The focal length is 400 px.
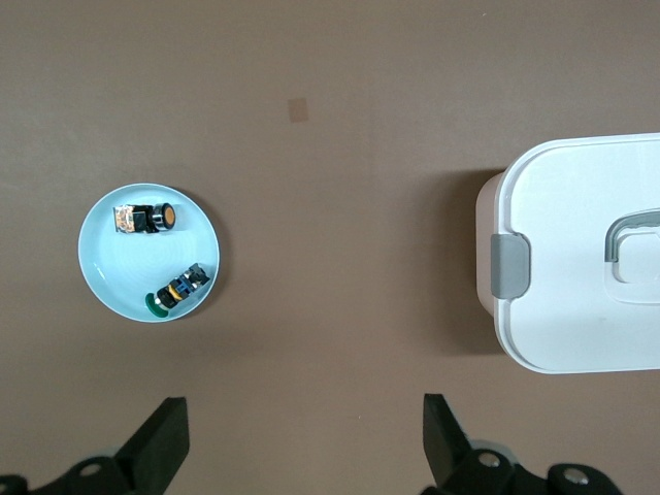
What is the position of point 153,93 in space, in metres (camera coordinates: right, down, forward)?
(-0.233, -0.206, 0.514)

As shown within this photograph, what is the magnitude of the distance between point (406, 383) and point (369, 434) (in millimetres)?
95

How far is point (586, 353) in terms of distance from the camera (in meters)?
0.400

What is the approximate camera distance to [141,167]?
20.74 inches

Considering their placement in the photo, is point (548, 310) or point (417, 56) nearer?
point (548, 310)

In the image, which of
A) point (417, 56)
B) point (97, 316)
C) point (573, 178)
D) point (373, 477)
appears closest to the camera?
point (573, 178)

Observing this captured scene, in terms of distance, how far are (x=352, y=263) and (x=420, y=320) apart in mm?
125

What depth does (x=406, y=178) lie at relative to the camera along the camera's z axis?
1.743 feet

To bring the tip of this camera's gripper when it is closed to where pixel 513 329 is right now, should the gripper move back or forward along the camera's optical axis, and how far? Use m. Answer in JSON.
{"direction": "forward", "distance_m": 0.232}

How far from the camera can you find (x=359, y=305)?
1.819 feet

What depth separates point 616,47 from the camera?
1.675 ft

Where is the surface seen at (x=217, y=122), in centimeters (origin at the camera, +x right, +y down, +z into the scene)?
(-15.2, -16.9, 52.0)

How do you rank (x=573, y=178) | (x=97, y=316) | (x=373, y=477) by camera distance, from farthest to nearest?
(x=373, y=477), (x=97, y=316), (x=573, y=178)

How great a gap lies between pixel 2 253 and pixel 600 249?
729mm

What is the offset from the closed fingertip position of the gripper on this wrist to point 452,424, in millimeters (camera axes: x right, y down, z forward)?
(48, -8, -40)

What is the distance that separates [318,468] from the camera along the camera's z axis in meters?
0.588

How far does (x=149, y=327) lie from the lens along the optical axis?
557 mm

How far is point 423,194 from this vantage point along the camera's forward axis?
534mm

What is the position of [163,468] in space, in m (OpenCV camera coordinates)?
(-0.055, 0.070, 0.128)

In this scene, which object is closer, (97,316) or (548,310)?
(548,310)

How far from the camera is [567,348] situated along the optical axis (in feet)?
1.310

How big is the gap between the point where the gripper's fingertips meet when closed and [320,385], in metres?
0.425

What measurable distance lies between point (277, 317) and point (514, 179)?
0.344m

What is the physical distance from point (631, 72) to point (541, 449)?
1.756 ft

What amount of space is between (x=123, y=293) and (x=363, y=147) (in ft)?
1.249

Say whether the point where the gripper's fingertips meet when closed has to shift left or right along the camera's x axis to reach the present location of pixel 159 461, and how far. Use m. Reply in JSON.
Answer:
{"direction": "left", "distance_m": 0.045}

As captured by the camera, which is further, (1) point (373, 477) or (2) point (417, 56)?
(1) point (373, 477)
